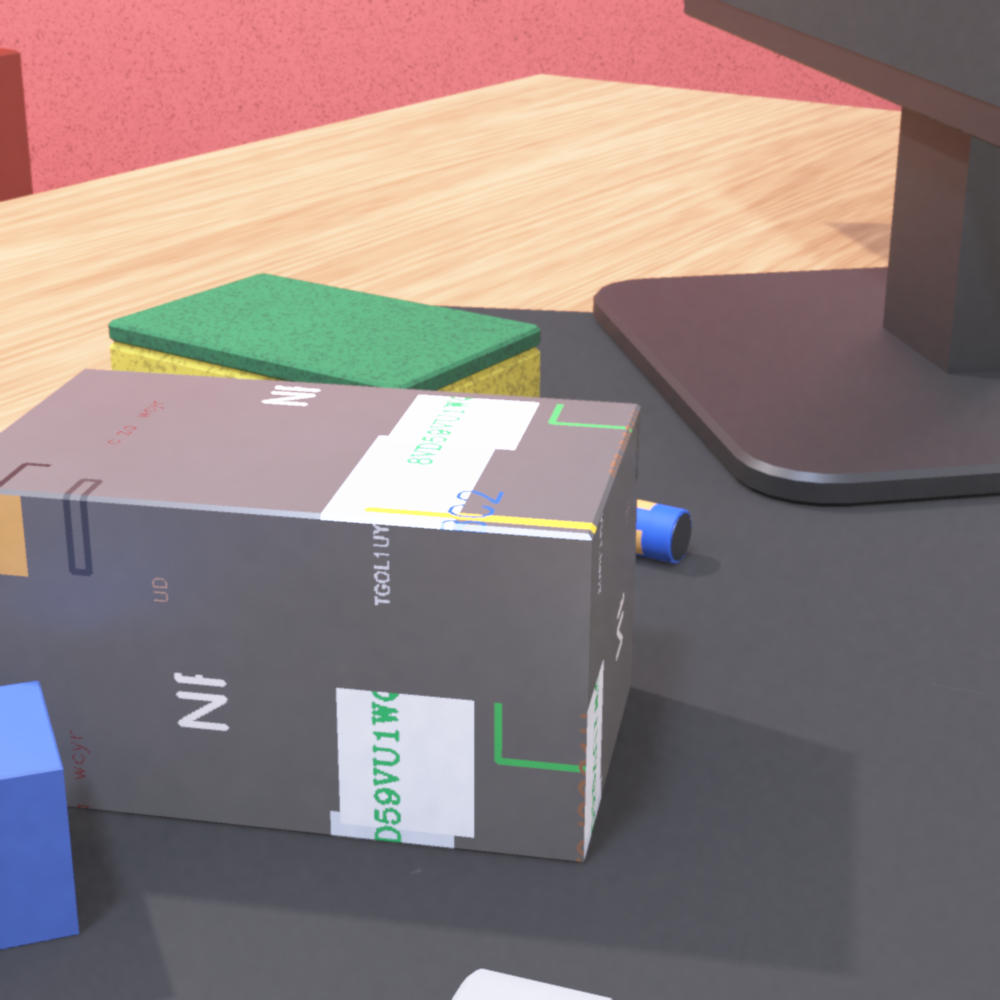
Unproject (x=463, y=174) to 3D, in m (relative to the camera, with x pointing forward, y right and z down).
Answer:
(0.944, -0.019, -0.168)

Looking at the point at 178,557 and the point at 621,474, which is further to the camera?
the point at 621,474

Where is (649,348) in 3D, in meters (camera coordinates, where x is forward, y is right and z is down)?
(0.620, 0.051, -0.051)

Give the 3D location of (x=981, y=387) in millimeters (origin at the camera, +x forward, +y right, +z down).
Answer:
(583, 154, -36)

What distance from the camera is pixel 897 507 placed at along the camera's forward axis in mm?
514

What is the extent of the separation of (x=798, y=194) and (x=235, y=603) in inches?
24.48

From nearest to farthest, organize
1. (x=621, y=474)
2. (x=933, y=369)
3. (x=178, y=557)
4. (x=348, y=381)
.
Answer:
1. (x=178, y=557)
2. (x=621, y=474)
3. (x=348, y=381)
4. (x=933, y=369)

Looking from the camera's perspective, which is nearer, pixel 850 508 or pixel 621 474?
pixel 621 474

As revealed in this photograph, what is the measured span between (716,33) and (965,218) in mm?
2656

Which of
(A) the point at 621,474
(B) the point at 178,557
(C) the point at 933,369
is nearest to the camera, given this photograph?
(B) the point at 178,557

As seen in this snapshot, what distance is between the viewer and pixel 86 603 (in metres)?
0.344

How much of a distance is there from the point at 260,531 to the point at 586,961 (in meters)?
0.096

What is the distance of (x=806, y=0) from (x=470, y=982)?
0.479 m

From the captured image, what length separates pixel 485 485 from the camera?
0.342 meters

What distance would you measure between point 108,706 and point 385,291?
1.311ft

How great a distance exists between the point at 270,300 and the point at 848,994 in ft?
1.065

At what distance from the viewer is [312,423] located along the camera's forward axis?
37.4 cm

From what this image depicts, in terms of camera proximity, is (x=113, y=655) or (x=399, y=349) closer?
(x=113, y=655)

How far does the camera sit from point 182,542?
13.20 inches

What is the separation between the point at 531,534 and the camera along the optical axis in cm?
32.2

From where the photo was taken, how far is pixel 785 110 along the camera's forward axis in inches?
44.41

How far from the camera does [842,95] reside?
3.221 m

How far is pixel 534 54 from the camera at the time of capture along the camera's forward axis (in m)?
3.065
